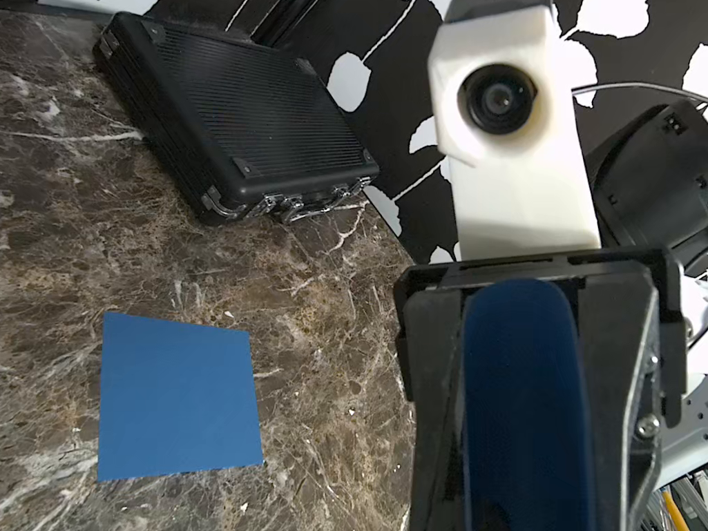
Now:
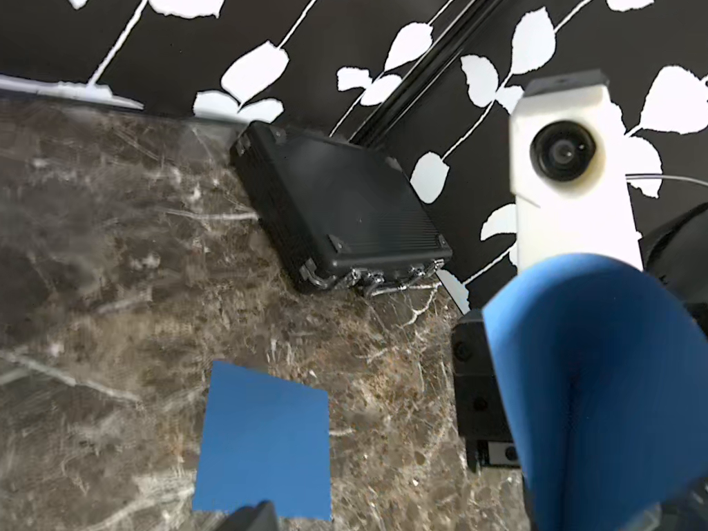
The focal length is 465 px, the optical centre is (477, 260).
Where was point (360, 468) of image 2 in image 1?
[292, 407]
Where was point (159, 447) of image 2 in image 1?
[46, 419]
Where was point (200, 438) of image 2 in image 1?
[98, 403]
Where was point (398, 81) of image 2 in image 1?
out of view
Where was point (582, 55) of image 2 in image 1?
out of view
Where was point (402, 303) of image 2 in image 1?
[326, 226]
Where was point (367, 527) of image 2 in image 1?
[303, 464]
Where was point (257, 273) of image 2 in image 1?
[149, 205]
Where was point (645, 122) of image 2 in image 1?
[582, 24]
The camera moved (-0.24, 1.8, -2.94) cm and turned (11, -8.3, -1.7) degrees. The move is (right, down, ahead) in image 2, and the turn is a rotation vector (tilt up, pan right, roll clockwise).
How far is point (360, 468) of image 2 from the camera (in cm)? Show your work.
Same point in image 1: (292, 407)
Lens distortion: small, but non-square pixels can throw off triangulation
Depth by eye ≈ 46.3 cm
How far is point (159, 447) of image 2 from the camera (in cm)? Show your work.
Same point in image 1: (46, 419)
Lens distortion: small, but non-square pixels can throw off triangulation
Depth by eye ≈ 33.7 cm
